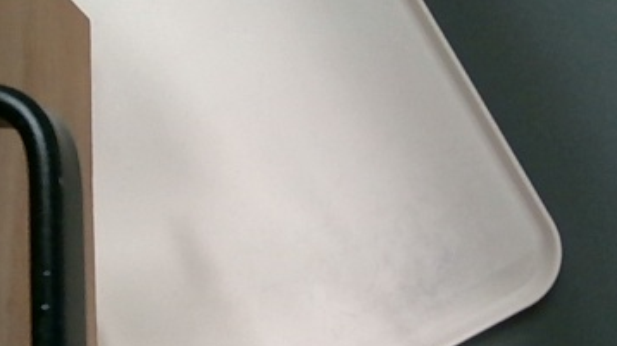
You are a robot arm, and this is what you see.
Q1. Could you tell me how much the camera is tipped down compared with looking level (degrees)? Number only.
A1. 79

